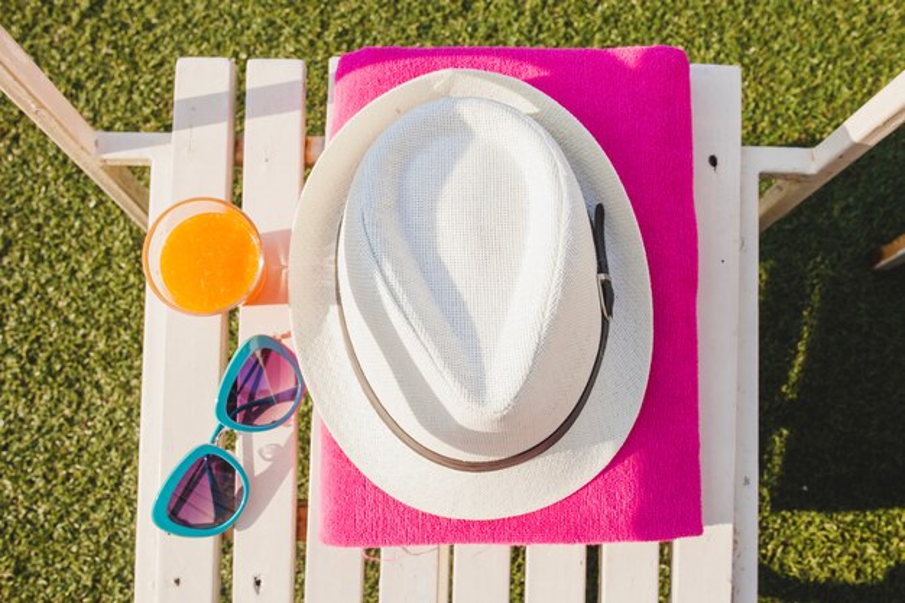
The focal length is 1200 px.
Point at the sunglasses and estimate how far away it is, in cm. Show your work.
Pixel: (216, 467)
Edges: (179, 535), (282, 344)
Size in the image = √((282 - 179)² + (535 - 344)²) = 217 px
Physical size ≈ 15.3 cm
Distance = focal length · physical size / size in the image = 1200 · 15.3 / 217 = 84.6 cm
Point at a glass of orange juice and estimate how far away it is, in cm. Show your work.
Pixel: (204, 256)
Edges: (145, 243), (263, 271)
Size in the image = √((263 - 145)² + (271 - 243)²) = 121 px
Physical size ≈ 8.4 cm
Distance = focal length · physical size / size in the image = 1200 · 8.4 / 121 = 83.3 cm
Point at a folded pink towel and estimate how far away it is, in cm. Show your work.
Pixel: (668, 233)
Edges: (551, 541), (599, 51)
Size in the image = √((599 - 551)² + (541 - 51)²) = 492 px
Physical size ≈ 33.6 cm
Distance = focal length · physical size / size in the image = 1200 · 33.6 / 492 = 82.0 cm
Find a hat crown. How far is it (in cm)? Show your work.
Pixel: (469, 278)
Edges: (448, 99), (489, 457)
Size in the image = √((489 - 448)² + (457 - 99)²) = 360 px
Physical size ≈ 20.8 cm
Distance = focal length · physical size / size in the image = 1200 · 20.8 / 360 = 69.3 cm
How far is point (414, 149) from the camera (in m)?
0.71
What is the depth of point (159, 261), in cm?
83.1
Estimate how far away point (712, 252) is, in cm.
86.6
